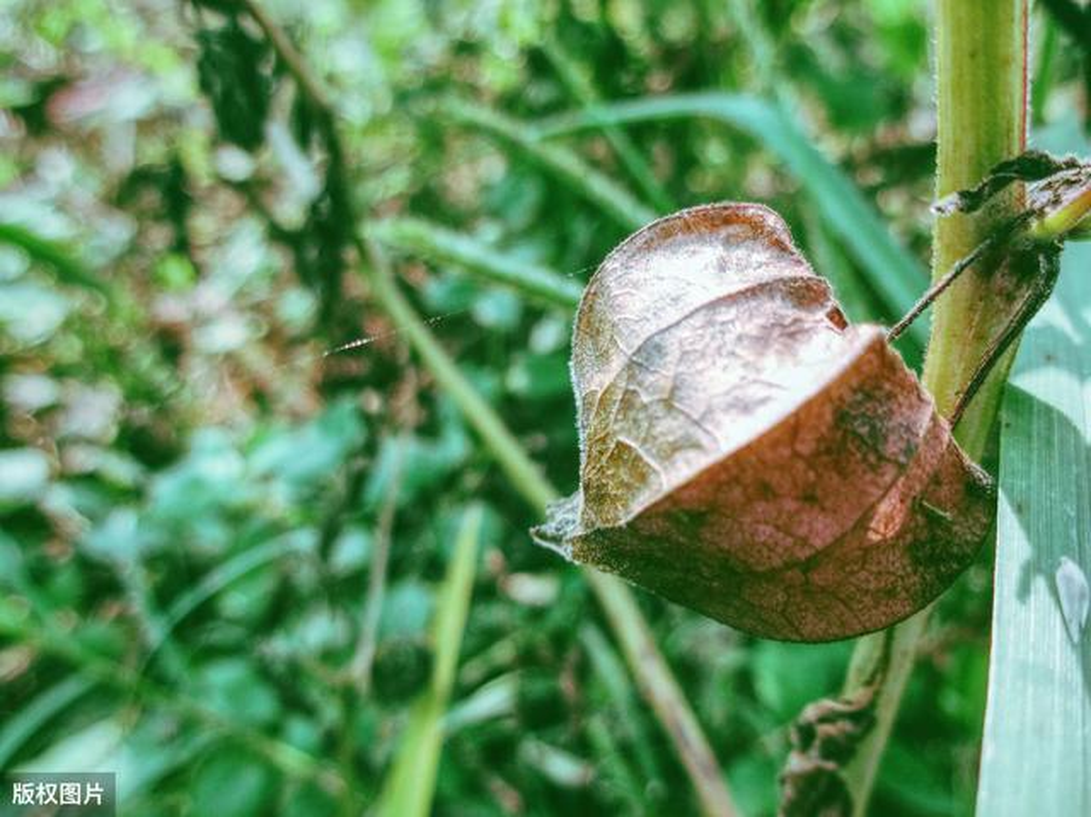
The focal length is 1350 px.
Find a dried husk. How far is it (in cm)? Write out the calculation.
Position in the image: (756, 439)
Edges: (602, 265), (909, 613)
Apparent span = √((909 - 602)² + (613 - 265)²) = 464 px
True span ≈ 2.6 cm
Depth = focal length × true span / apparent span = 1350 × 2.6 / 464 = 7.6 cm
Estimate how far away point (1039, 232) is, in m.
0.077
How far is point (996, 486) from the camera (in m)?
0.078
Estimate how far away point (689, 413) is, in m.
0.075
